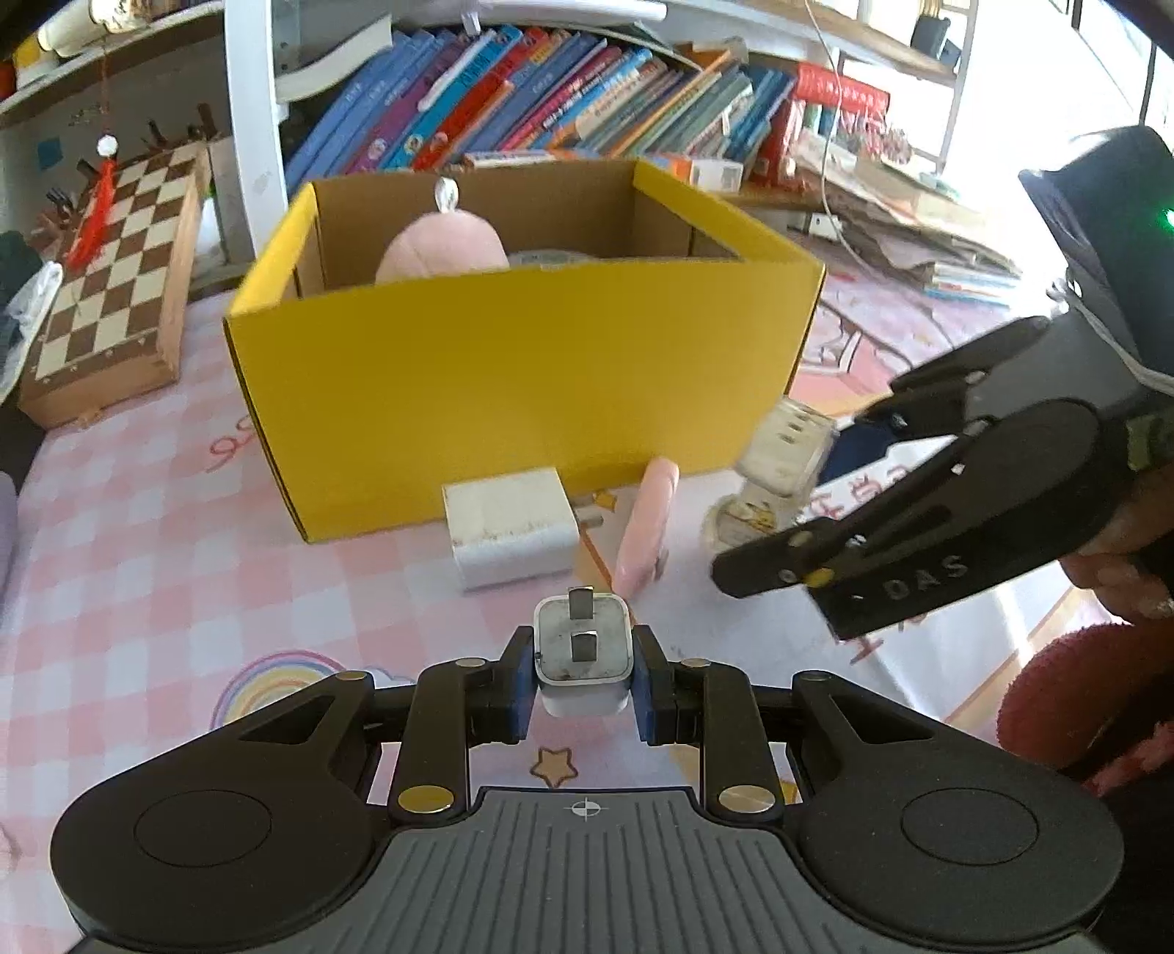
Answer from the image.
I want to know how far the pink checked tablecloth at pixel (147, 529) is from the yellow cardboard box at pixel (513, 382). In m, please.
0.217m.
I want to know how far the larger white charger at pixel (509, 525) is from the small white plug adapter at pixel (582, 660). In m, please.
0.093m.
Does the larger white charger measure less than 0.026m from side to side?
No.
I want the one farther from the camera, the yellow cardboard box or the small white plug adapter.
The yellow cardboard box.
In this picture, how far from the camera is the pink checked tablecloth? In m, please.
0.224m.
